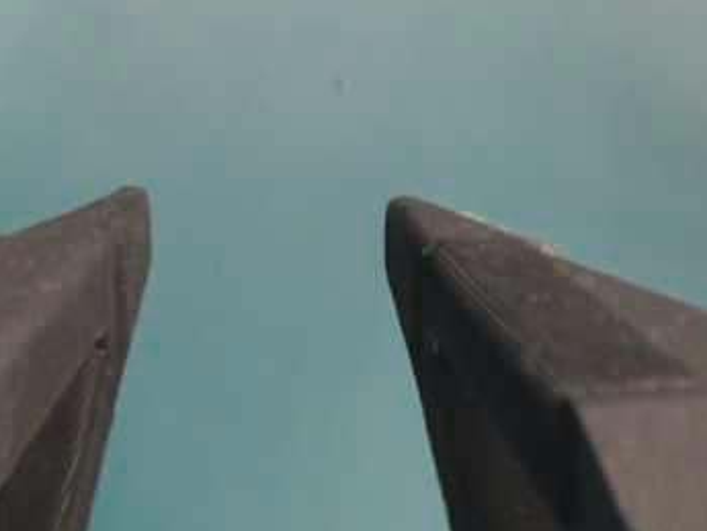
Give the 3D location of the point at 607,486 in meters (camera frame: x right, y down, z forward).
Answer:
(0.014, 0.012, 0.073)

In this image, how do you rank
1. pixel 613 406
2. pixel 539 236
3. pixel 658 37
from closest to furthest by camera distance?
pixel 613 406
pixel 539 236
pixel 658 37

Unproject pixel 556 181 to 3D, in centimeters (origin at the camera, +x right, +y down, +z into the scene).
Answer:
(4.4, -1.8, 28.7)

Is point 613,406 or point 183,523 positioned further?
point 183,523

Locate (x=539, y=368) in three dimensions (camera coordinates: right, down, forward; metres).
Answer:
(0.012, 0.007, 0.088)

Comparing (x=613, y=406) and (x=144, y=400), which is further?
(x=144, y=400)

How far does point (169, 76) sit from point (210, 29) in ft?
0.050

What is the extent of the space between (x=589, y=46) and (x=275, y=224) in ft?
0.281

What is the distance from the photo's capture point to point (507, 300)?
104 millimetres

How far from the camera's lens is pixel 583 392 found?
3.22 inches

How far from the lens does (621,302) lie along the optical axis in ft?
0.334

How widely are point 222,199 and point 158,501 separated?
0.212 feet

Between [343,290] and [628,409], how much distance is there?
19.3 cm

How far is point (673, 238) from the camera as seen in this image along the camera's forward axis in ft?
0.936

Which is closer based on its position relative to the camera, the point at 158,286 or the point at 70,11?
the point at 158,286

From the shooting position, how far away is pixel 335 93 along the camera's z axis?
0.289 m

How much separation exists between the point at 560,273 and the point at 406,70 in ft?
0.612

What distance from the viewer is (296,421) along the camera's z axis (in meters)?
0.261

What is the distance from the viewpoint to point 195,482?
254 mm

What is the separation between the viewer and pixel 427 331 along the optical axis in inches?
5.24

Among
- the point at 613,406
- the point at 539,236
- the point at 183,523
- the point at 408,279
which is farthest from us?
the point at 539,236

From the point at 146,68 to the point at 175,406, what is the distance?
0.253 ft

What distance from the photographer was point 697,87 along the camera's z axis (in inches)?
11.82
